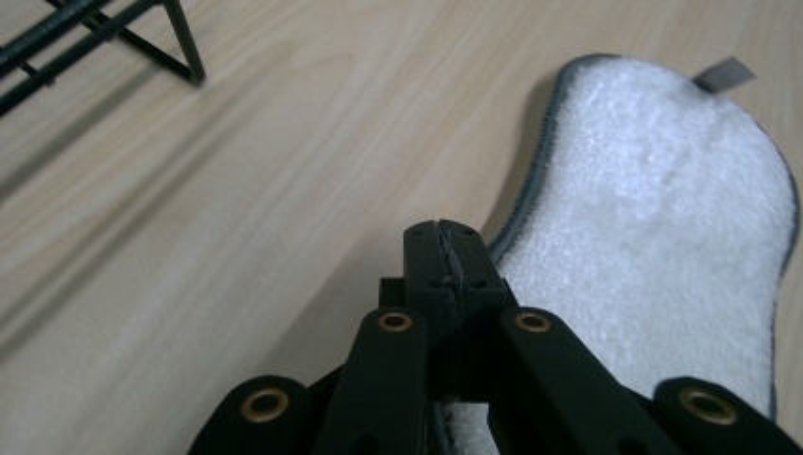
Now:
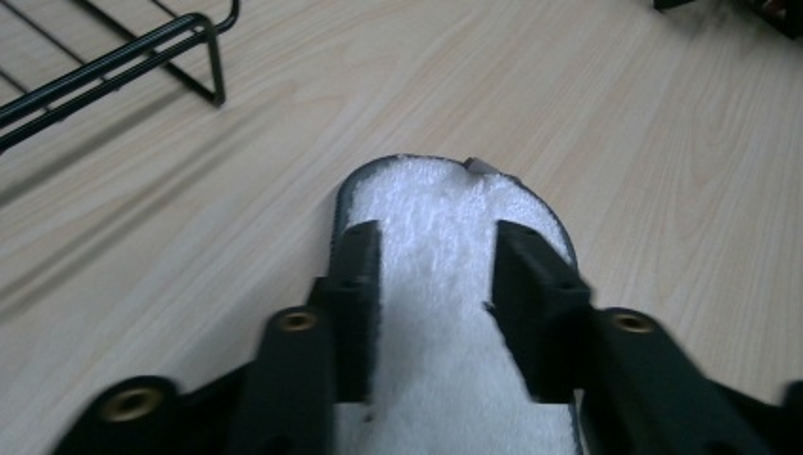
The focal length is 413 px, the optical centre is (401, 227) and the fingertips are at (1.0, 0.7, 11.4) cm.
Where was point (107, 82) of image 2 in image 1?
[37, 73]
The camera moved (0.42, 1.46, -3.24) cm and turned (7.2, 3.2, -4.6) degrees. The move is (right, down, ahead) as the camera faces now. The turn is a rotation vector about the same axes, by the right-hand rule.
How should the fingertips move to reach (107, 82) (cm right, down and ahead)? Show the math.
Same point in image 1: (37, 73)
Lens distortion: small
Without the rotation = (37, 73) rotated by (-7.2, -3.2, 4.6) degrees = (23, 94)
Disparity in x = 23 - 107 = -84 px
Pixels from centre = 23 - 401 = -378 px
Depth = (focal length · move right - pixels from centre · move ahead) / disparity = (413 · 0.42 - (-378) · (-3.24)) / (-84) = (173.46 - 1224.72) / (-84) = -1051.26 / (-84) = 12.5 cm
Right of the camera ≈ -9.0 cm
Down from the camera ≈ -4.5 cm
From the fingertips = (right, down, depth) - fingertips = (-9.0, -4.5, 12.5) - (1.0, 0.7, 11.4) = (-10.0, -5.2, 1.1) cm
Between the fingers? no
